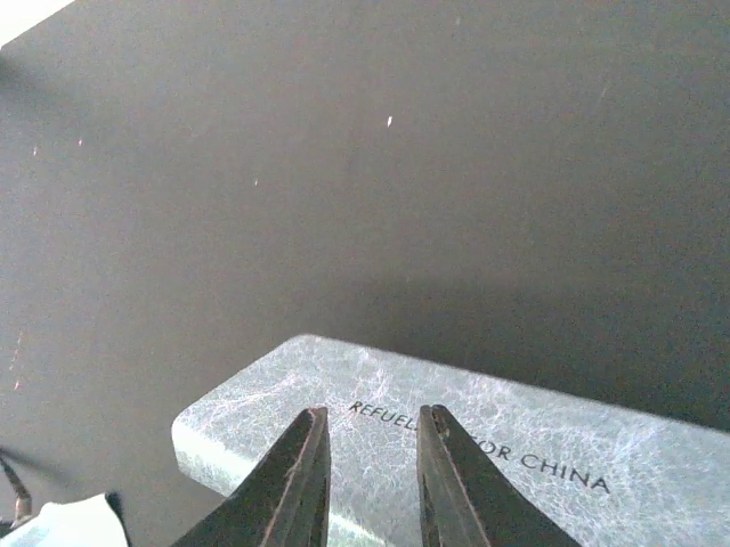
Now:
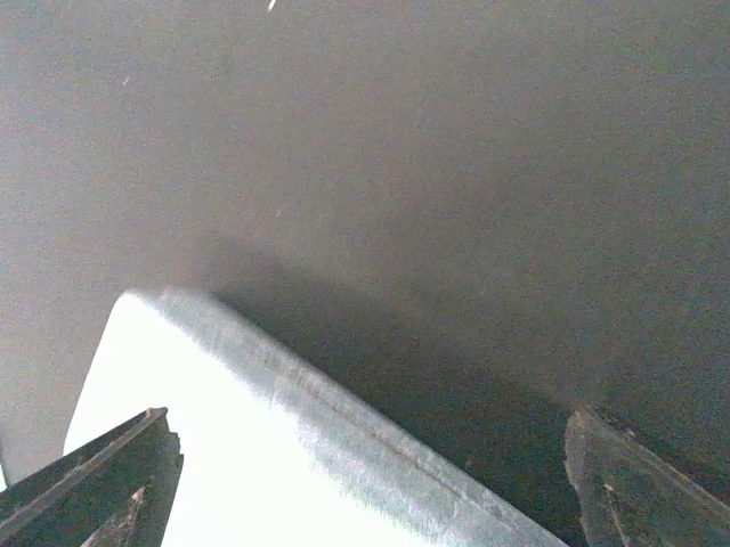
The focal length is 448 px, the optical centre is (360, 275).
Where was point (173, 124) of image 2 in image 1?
[309, 208]
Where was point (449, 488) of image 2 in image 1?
hidden
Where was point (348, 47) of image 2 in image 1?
[465, 143]
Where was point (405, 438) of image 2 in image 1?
hidden
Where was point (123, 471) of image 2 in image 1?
on the gripper
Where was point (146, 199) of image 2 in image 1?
[284, 268]
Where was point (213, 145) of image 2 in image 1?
[348, 221]
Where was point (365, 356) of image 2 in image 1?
hidden
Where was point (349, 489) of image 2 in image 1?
hidden
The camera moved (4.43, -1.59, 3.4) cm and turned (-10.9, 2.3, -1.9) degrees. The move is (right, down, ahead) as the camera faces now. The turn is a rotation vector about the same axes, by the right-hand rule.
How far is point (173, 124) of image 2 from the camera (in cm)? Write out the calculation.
In image 1: (309, 208)
Lens distortion: small
With the camera's turn undone = (309, 208) rotated by (10.9, -2.3, 1.9) degrees = (292, 114)
Disparity in x = 292 - 173 = 119 px
Pixels from centre = 292 - 360 = -68 px
Depth = (focal length · move right - pixels from centre · move ahead) / disparity = (448 · 4.43 - (-68) · 3.4) / 119 = (1984.64 - (-231.2)) / 119 = 2215.84 / 119 = 18.6 cm
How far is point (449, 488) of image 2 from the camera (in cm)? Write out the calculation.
In image 1: hidden, so can't triangulate
Estimated depth ≈ 10.8 cm
